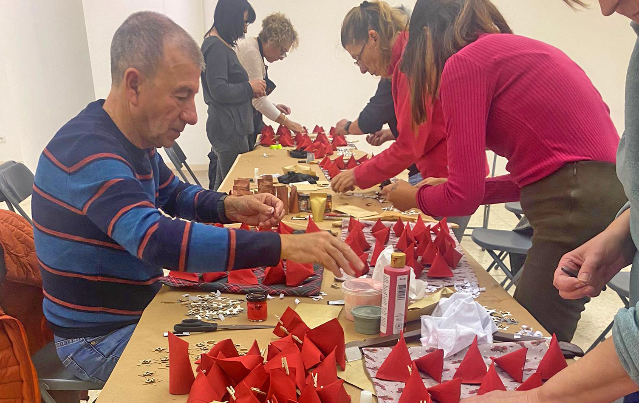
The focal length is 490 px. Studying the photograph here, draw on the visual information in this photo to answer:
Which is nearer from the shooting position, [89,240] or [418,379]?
[418,379]

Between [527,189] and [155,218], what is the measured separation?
1090 mm

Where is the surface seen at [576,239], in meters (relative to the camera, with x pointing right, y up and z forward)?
(0.73, -0.11, 1.37)

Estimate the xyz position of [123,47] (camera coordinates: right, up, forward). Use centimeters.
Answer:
(-53, 42, 132)

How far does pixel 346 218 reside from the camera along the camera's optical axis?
2.09 metres

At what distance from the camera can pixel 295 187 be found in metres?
2.36

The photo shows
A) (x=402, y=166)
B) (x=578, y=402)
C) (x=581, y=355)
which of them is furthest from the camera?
(x=402, y=166)

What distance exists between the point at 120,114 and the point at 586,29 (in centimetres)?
645

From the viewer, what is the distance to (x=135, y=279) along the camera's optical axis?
4.71 feet

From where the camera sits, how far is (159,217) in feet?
4.03

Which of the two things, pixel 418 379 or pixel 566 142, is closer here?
pixel 418 379

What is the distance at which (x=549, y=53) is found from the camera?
4.77 feet

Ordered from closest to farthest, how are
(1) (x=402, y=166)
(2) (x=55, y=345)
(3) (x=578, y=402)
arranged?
(3) (x=578, y=402), (2) (x=55, y=345), (1) (x=402, y=166)

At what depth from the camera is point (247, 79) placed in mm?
3738

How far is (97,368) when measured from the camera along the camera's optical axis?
1389 mm

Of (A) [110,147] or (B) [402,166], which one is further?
(B) [402,166]

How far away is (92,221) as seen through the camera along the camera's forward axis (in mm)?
1258

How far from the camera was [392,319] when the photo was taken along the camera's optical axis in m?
1.17

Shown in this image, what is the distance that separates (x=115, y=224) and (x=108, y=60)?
18.0 ft

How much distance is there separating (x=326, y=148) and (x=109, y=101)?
7.47 ft

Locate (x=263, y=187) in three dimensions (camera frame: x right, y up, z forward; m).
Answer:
(-0.26, 0.06, 2.28)

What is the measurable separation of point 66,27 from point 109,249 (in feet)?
16.8

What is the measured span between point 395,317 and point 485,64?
0.77 meters
